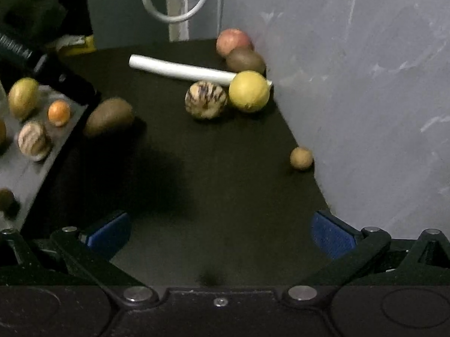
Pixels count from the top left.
### In this gripper camera view, is the round yellow lemon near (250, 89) narrow enough to fit between fingers that open to 4 centimeters?
Nope

### Which horizontal direction in the frame leads the small orange near (60, 112) to the kiwi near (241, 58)?
Right

### vertically in the picture, does the small orange near (60, 112) go down or up to reach the kiwi?
Up

### Given the small orange near (60, 112), is the round yellow lemon left or right of it in the image?
Right

